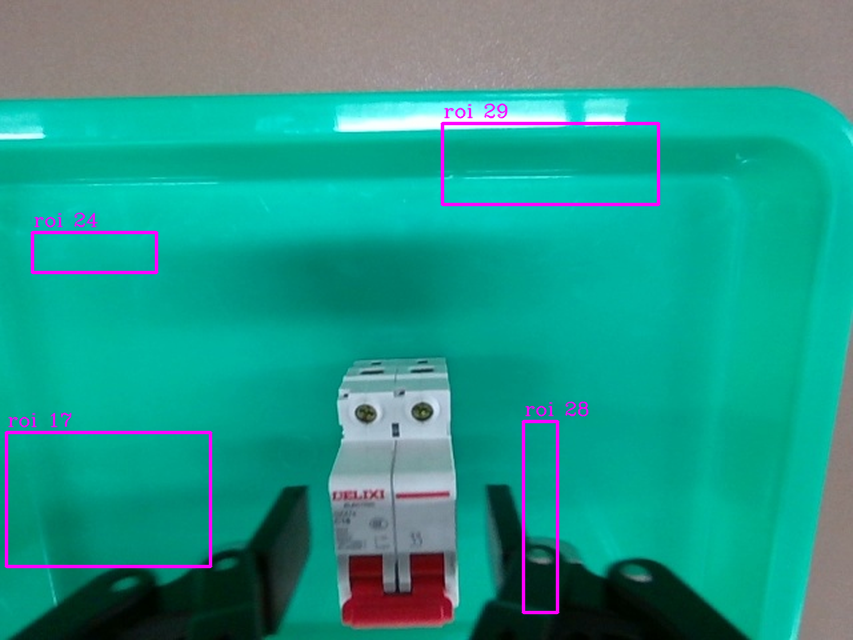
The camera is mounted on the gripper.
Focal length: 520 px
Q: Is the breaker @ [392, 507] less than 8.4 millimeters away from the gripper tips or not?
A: no
